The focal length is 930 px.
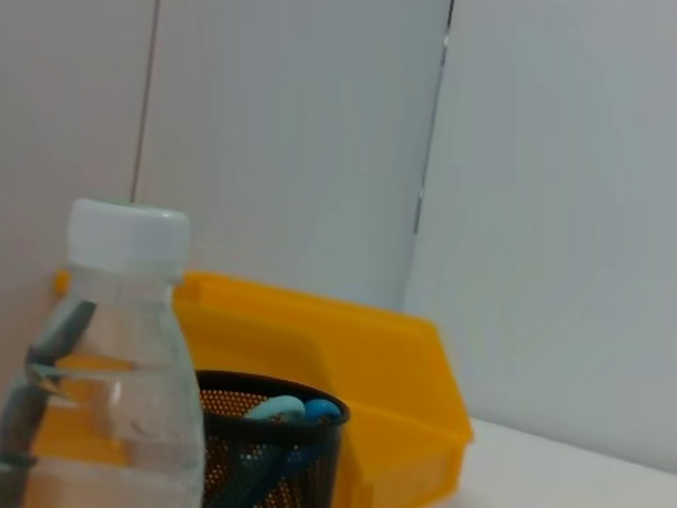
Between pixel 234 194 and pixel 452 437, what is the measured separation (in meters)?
0.241

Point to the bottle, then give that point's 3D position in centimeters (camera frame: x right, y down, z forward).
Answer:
(86,452), at (-6.4, 5.0, 23.5)

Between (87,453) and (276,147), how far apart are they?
1.597 feet

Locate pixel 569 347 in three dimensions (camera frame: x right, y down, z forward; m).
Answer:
(0.209, 0.085, 0.853)

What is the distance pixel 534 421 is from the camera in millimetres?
868

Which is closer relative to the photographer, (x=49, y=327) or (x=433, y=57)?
(x=49, y=327)

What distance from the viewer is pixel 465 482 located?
0.670 meters

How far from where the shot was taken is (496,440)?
0.811 m

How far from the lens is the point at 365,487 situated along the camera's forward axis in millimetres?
435

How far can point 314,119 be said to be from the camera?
741 millimetres

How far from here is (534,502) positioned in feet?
2.133

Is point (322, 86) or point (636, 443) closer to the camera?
point (322, 86)

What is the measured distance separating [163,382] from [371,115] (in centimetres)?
59.8

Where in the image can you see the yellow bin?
(337, 392)

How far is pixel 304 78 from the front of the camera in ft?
2.350

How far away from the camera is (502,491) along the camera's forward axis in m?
0.663

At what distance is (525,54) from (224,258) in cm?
37.5

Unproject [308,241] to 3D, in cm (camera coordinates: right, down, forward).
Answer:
(-2.5, -1.0, 76.5)

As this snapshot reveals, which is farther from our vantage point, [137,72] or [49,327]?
[137,72]
